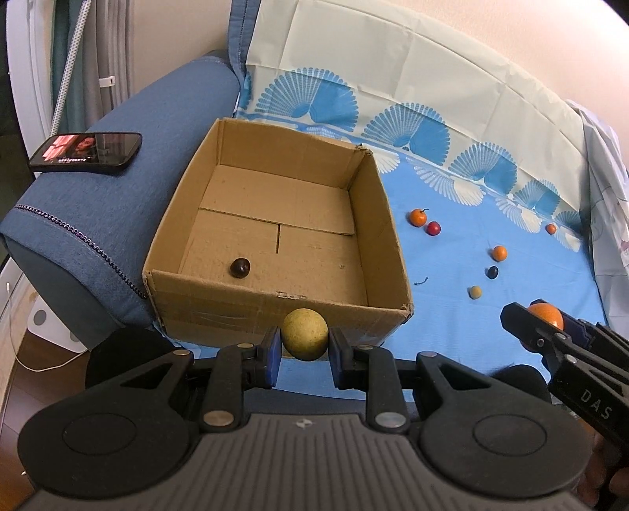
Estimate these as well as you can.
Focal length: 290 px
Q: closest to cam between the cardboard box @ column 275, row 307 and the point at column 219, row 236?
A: the cardboard box @ column 275, row 307
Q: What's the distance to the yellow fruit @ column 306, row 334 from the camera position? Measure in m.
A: about 0.132 m
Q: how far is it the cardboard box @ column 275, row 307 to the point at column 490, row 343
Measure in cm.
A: about 41.3 cm
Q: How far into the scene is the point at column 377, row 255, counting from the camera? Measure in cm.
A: about 40.1 cm
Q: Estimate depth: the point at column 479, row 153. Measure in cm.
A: about 74.2 cm
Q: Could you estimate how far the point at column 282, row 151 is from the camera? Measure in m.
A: about 0.503 m
